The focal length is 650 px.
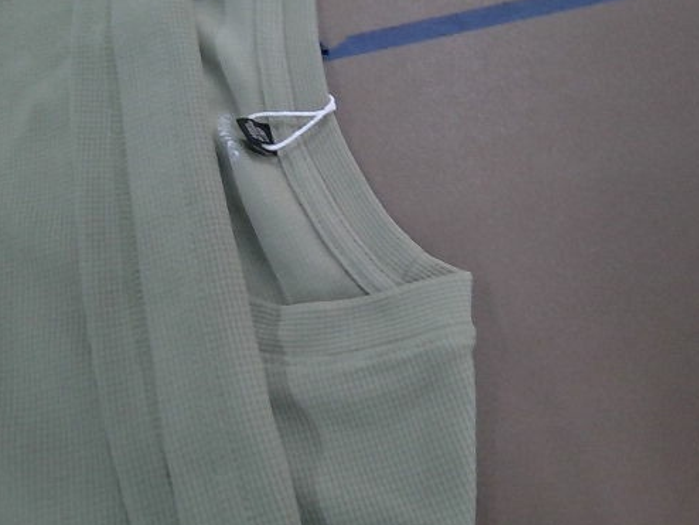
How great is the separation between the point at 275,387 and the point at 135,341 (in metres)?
0.05

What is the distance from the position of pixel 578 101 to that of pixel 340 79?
9.2 centimetres

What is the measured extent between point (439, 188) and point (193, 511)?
0.454ft

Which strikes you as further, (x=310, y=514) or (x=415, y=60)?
(x=415, y=60)

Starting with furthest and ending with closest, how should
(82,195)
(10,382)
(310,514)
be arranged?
(82,195) > (10,382) > (310,514)

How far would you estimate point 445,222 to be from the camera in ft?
0.78

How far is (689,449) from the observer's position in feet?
0.69

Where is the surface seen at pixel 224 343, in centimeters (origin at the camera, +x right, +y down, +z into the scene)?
(-3.8, 2.5, 19.8)

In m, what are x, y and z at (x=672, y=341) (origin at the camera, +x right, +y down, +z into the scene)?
(0.108, 0.027, 0.221)

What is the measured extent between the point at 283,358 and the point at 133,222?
0.07m

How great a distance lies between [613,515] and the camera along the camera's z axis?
20.3 cm

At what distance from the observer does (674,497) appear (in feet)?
0.67

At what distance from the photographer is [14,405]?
0.21 meters

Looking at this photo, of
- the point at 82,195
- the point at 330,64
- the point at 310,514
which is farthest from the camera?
the point at 330,64

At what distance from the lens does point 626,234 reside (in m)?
0.23

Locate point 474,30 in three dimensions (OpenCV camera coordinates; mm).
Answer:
(51, -94, 268)

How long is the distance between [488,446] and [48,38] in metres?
0.24

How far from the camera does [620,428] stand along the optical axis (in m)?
0.21

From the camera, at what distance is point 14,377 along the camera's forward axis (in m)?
0.22

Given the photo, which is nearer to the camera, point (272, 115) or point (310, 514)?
point (310, 514)

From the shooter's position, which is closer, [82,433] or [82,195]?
[82,433]

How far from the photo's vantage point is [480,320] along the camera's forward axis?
0.734 ft

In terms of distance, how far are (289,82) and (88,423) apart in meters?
0.14
